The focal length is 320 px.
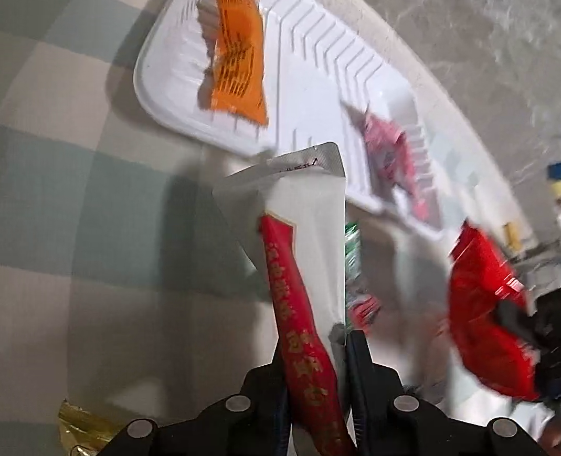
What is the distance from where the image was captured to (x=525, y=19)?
222mm

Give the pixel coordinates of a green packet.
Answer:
(352, 248)

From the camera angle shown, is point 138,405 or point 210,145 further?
point 210,145

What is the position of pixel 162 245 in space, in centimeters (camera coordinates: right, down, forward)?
(-5.0, 0.6, 13.0)

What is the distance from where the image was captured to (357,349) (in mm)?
99

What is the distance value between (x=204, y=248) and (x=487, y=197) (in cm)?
66.3

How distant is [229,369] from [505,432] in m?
0.111

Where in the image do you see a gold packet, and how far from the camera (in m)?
(82,427), 0.083 m

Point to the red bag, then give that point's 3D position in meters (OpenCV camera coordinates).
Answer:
[486,311], at (0.113, 0.045, 0.148)

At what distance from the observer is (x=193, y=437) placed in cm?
6.1

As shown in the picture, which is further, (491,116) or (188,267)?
(491,116)

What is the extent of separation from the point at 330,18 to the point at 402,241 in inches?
8.53

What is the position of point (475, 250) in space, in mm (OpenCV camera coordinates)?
(110, 11, 161)

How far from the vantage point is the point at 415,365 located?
0.229 m

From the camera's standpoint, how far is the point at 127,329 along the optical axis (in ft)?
0.359

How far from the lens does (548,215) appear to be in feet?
2.350

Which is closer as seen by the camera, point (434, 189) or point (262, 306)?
point (262, 306)

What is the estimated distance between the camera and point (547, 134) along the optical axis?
0.398 meters

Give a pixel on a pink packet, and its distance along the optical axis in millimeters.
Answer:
(392, 154), 254 millimeters

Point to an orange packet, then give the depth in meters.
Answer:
[234, 54], 0.168 meters

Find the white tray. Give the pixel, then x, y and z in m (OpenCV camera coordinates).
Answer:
(310, 65), at (0.022, -0.141, 0.255)

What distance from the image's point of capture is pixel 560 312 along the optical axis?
19.8cm

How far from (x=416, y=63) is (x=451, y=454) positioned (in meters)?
0.374
